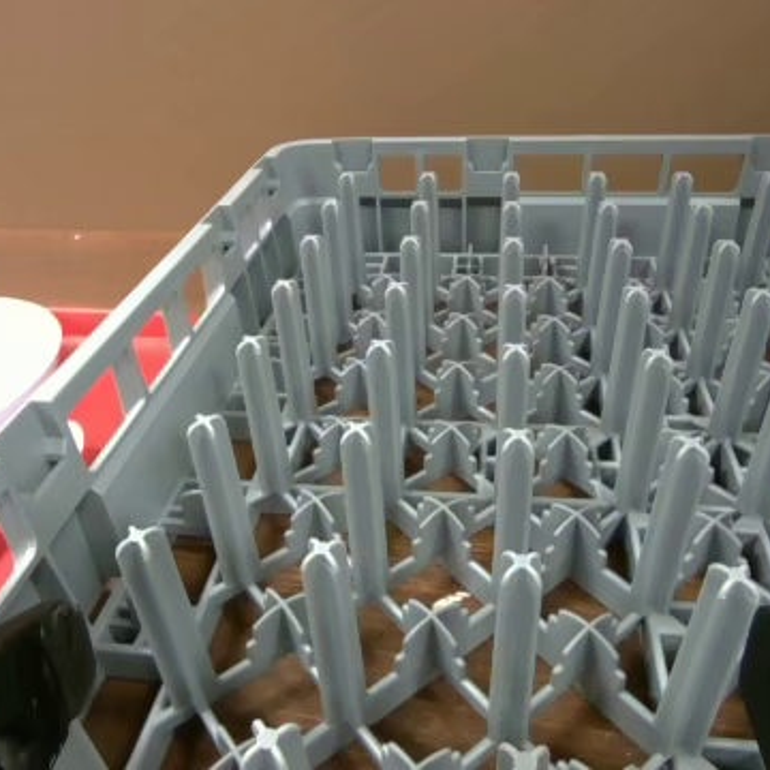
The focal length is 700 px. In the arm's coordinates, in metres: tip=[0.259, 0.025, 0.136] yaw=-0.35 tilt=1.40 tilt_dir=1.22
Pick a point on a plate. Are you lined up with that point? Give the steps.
Plate: at (7, 347)
Going straight down, the gripper lands: below the picture
Gap right in the picture ≈ -0.253 m
Gap up in the picture ≈ 0.303 m
Picture right, in the arm's axes = (cos(yaw), sin(yaw)) = (cos(-0.35), sin(-0.35)) = (0.939, -0.343)
Picture up, in the arm's axes = (-sin(yaw), cos(yaw)) = (0.343, 0.939)
Move = gap right × picture right + gap up × picture up = -0.253 × (0.939, -0.343) + 0.303 × (0.343, 0.939) = (-0.134, 0.371) m
New position = tip + move = (0.259, 0.025) + (-0.134, 0.371) = (0.125, 0.396) m
Distance to move = √((-0.134)² + 0.371²) = 0.394 m
Lined up (within 0.02 m)? 0.394 ≥ 0.02, so no
